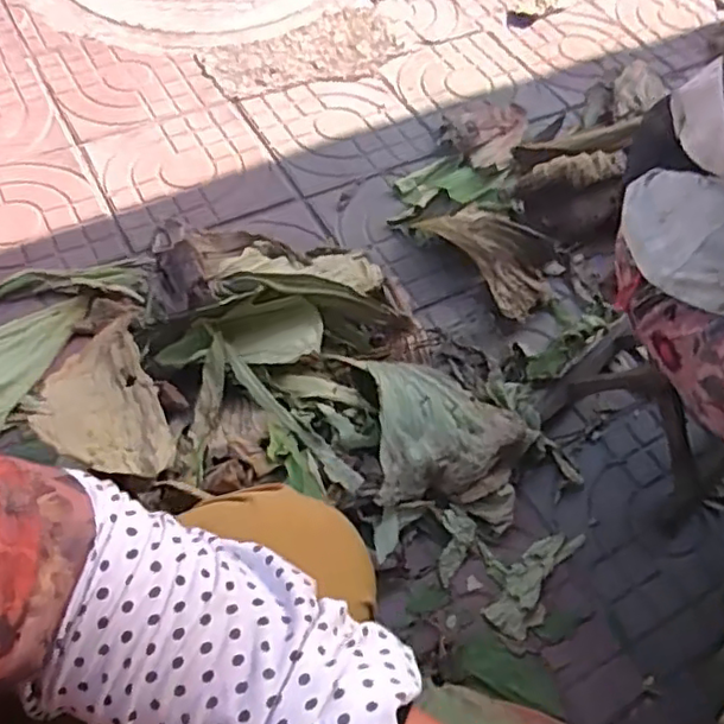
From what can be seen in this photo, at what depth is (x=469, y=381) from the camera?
1071mm

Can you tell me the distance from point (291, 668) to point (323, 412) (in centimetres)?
62.9

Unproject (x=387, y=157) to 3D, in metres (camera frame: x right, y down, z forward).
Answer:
(0.050, -0.399, 1.387)

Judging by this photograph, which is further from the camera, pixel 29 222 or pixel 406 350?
pixel 29 222

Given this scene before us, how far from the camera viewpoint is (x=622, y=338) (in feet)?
3.719

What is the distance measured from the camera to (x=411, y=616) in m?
0.872

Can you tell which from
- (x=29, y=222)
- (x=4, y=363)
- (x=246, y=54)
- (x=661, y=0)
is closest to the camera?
(x=4, y=363)

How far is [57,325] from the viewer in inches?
42.43

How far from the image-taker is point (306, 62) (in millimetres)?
1541

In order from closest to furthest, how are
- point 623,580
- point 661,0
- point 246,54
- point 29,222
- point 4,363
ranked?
point 623,580 → point 4,363 → point 29,222 → point 246,54 → point 661,0

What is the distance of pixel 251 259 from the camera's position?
1081mm

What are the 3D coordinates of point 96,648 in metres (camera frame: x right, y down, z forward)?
(-0.119, 0.129, 0.320)

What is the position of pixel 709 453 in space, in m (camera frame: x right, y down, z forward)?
(0.505, 0.134, 1.036)

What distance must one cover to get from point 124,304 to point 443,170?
629mm

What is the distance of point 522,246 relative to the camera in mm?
1205

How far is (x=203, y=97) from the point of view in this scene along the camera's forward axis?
144.6 centimetres

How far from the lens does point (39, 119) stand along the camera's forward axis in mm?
1388

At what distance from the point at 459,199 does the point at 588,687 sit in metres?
0.799

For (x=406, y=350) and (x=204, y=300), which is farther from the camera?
(x=406, y=350)

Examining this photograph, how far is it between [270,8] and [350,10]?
189 mm

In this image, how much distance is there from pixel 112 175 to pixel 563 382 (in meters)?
0.882

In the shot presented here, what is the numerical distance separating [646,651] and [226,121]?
3.855 ft

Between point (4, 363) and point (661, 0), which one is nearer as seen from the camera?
point (4, 363)
